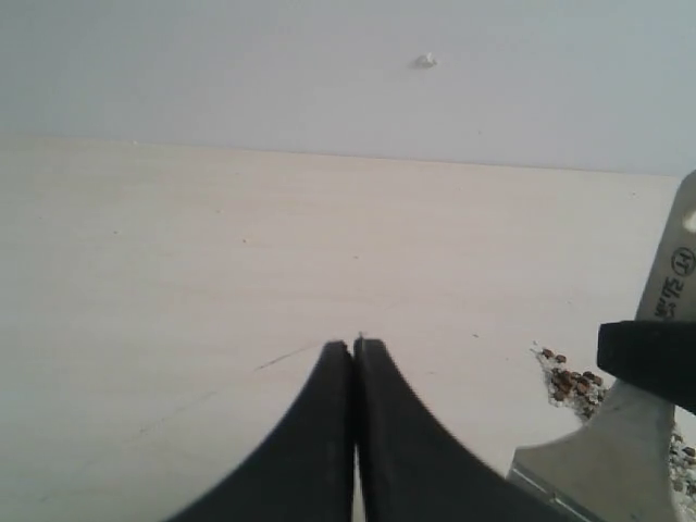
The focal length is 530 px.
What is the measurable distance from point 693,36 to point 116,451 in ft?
2.243

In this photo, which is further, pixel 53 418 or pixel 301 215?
pixel 301 215

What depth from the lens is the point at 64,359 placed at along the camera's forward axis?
1.165 ft

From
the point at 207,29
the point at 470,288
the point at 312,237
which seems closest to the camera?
the point at 470,288

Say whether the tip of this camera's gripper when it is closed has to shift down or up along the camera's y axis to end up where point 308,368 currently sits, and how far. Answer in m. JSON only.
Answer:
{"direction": "down", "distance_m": 0.058}

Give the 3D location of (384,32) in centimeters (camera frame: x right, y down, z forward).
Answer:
(4.2, -22.3, 58.6)

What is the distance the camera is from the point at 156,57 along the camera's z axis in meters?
0.596

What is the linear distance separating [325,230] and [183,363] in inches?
8.06

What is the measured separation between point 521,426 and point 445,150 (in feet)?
1.324

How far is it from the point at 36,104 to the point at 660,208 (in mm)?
732

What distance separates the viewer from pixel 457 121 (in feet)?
2.137

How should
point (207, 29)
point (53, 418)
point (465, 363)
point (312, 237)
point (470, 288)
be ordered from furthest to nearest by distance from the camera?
point (207, 29) > point (312, 237) > point (470, 288) > point (465, 363) > point (53, 418)

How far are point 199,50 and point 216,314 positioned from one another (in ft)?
1.085

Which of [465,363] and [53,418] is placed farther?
[465,363]

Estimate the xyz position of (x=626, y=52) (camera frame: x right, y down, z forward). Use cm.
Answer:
(31.5, -20.7, 60.7)

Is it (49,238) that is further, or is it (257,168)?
(257,168)

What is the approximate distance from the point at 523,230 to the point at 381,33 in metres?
0.262

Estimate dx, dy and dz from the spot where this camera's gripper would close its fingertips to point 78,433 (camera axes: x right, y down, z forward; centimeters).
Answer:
(-15.5, 8.1, 19.1)

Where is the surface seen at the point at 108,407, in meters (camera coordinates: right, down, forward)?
(-0.144, 0.103, 0.327)

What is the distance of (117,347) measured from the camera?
1.209 feet

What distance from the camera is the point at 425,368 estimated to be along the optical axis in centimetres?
37.7

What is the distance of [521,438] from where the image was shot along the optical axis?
13.18 inches

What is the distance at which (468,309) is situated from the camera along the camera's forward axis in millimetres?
438

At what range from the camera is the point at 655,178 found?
2.295 ft

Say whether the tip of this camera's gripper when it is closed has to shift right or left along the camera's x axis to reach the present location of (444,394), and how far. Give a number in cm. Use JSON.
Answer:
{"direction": "right", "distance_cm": 6.4}

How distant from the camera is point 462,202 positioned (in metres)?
0.595

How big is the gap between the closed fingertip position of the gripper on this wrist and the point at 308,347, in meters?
0.270
